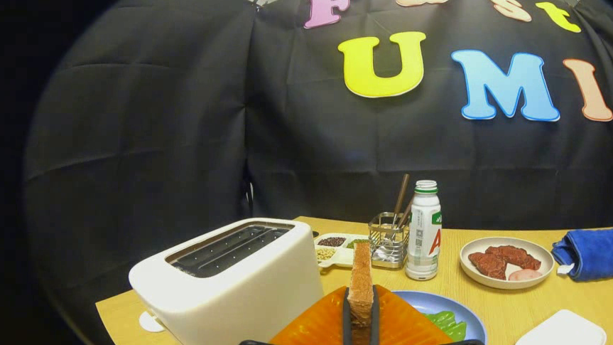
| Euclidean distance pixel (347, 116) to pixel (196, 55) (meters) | 0.692 |
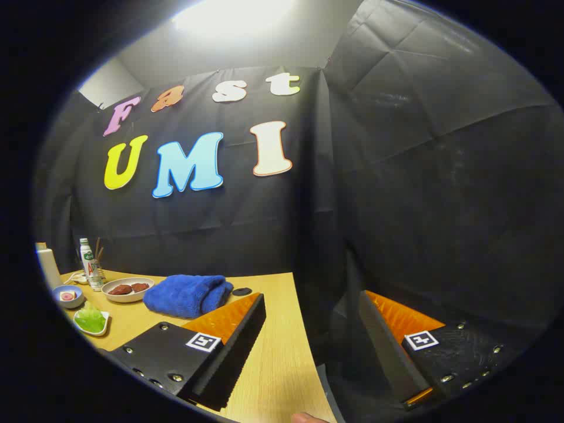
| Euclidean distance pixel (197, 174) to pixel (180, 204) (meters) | 0.161 |
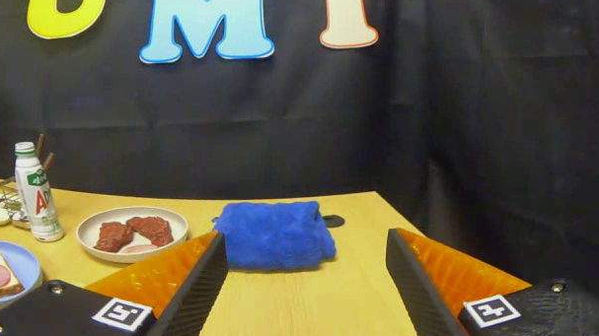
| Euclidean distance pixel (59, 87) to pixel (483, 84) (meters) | 0.931 |
